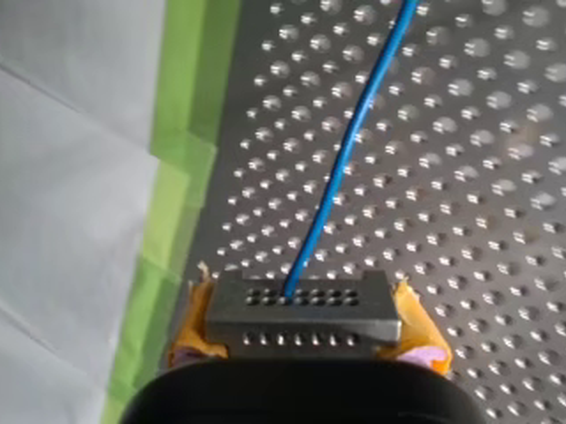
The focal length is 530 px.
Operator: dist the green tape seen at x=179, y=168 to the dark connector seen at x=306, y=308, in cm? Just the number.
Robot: 26.3
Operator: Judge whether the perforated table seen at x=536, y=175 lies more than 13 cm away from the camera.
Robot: Yes.
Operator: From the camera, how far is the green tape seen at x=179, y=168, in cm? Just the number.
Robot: 36.4
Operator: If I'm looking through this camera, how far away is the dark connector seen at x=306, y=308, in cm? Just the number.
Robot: 11.7
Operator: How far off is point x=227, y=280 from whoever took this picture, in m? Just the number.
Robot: 0.129
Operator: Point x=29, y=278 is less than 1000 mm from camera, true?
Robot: Yes.
